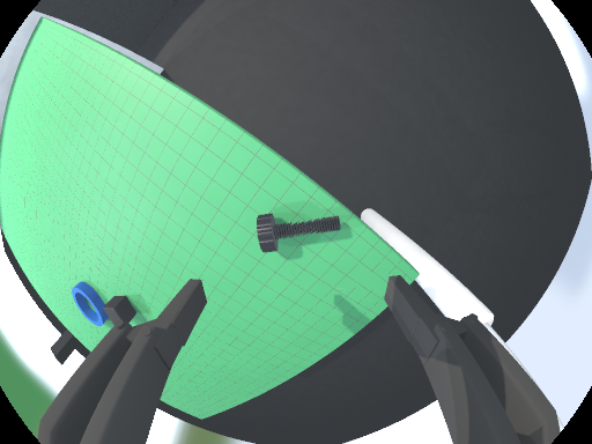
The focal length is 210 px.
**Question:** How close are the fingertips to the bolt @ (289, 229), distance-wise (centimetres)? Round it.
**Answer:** 11 centimetres, roughly.

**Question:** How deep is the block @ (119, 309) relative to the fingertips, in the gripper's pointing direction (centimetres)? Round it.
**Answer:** 11 centimetres or so.

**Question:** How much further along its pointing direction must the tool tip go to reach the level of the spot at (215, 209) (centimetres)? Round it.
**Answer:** 13 centimetres or so.

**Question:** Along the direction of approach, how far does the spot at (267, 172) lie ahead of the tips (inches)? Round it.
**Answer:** Around 5 inches forward.

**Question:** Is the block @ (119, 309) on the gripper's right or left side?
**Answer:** The answer is left.

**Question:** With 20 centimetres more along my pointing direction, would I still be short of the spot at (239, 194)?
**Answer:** No.

